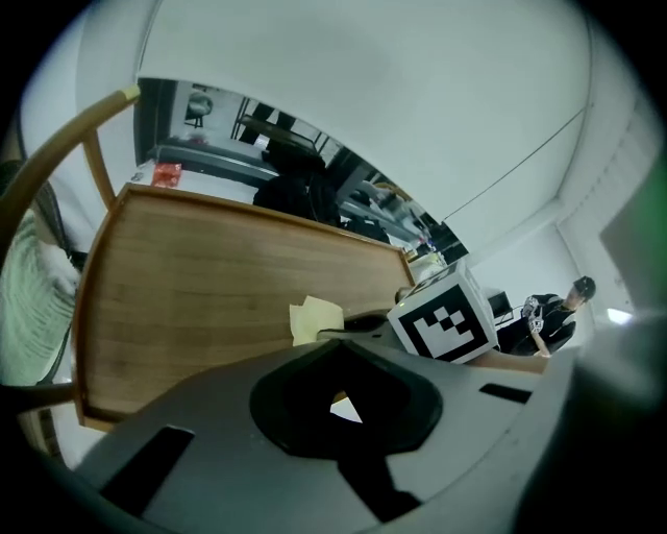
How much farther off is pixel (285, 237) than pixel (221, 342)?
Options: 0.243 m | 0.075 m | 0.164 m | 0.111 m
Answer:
0.111 m
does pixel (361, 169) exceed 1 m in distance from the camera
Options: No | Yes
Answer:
No
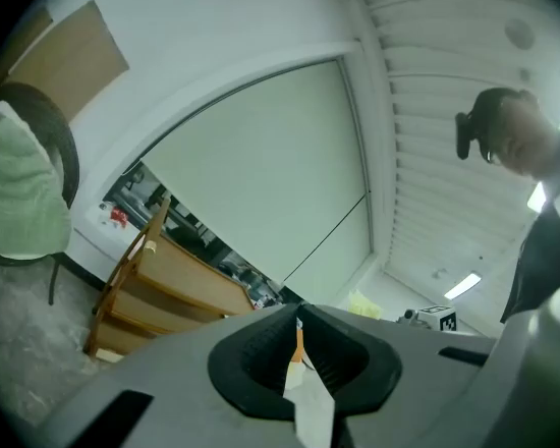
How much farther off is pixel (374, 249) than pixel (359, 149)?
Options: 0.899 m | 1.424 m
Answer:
1.424 m
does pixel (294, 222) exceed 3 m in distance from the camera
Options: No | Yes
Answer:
No
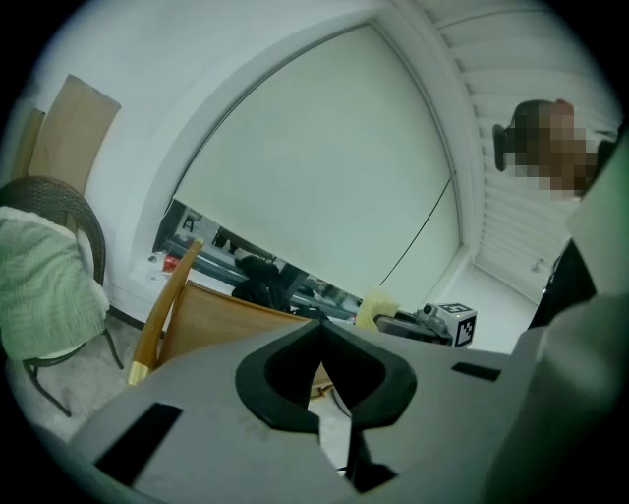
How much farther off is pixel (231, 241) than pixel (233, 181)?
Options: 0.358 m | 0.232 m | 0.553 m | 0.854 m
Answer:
0.854 m
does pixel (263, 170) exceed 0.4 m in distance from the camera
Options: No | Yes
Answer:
Yes
